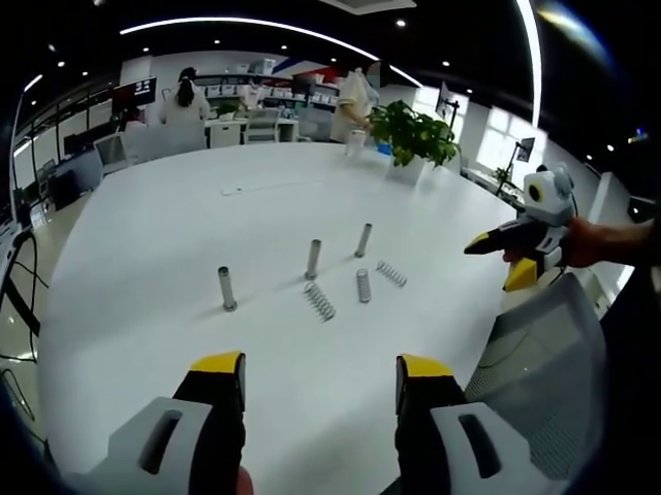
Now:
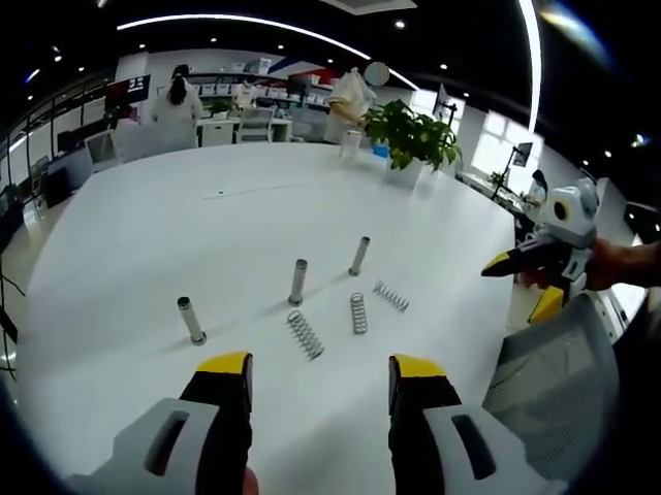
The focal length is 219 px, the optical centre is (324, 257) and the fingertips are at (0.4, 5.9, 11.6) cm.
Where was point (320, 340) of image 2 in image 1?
[332, 305]
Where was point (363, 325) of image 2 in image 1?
[367, 295]
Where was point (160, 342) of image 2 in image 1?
[193, 312]
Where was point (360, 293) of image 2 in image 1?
[365, 269]
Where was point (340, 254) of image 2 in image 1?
[347, 240]
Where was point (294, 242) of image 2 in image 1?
[306, 230]
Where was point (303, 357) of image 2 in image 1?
[317, 319]
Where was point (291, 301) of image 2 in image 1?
[307, 276]
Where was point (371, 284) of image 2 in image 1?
[374, 264]
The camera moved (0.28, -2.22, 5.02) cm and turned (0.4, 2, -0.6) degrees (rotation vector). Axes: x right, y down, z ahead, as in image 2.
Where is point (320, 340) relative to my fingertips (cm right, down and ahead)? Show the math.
Same point in image 1: (332, 305)
Lens distortion: too large to triangulate
Estimated depth ≈ 21.2 cm
Right of the camera ≈ -0.4 cm
Down from the camera ≈ 8.5 cm
From the fingertips = (right, down, depth) − fingertips = (-0.4, 8.5, 21.2) − (0.4, 5.9, 11.6) = (-0.8, 2.6, 9.6) cm
Between the fingers? no
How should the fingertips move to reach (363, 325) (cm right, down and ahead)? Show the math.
Same point in image 1: (367, 295)
Lens distortion: too large to triangulate
Estimated depth ≈ 23.5 cm
Right of the camera ≈ 4.3 cm
Down from the camera ≈ 7.7 cm
From the fingertips = (right, down, depth) − fingertips = (4.3, 7.7, 23.5) − (0.4, 5.9, 11.6) = (3.9, 1.8, 11.9) cm
Between the fingers? no
